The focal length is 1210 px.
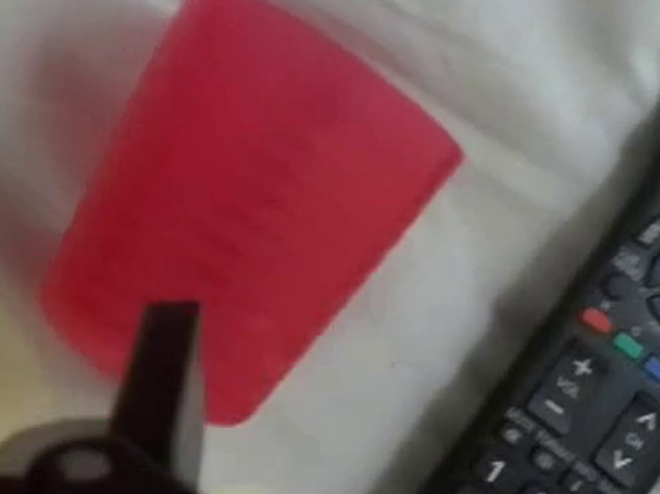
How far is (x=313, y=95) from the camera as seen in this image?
0.258 meters

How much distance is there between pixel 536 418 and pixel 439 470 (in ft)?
0.094

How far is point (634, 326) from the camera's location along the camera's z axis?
322 millimetres

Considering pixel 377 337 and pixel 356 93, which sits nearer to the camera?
pixel 356 93

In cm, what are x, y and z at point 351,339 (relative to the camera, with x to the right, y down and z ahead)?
(0.6, 2.4, 32.2)

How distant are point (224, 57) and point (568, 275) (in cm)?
12.6

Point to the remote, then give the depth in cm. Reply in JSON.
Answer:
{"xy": [612, 349], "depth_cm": 32.1}

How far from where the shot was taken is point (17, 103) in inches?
11.88

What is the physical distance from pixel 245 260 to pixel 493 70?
4.12 inches

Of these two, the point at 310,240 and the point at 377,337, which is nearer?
the point at 310,240

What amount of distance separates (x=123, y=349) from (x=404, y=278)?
0.089 meters

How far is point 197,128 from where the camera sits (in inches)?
10.26

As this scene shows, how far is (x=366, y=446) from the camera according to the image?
32.3 cm

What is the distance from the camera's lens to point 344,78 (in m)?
0.258

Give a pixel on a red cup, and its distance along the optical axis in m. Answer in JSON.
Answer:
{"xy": [252, 200], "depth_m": 0.261}

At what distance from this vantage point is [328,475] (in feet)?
1.055

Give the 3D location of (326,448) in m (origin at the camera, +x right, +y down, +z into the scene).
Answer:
(-0.001, 0.053, 0.321)

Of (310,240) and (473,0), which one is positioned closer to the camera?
(310,240)

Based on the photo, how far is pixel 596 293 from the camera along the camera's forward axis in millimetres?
320
